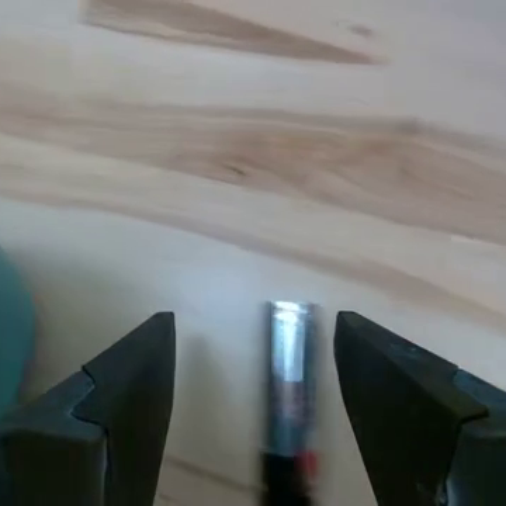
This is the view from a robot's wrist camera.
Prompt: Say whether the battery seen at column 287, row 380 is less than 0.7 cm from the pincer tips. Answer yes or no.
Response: no

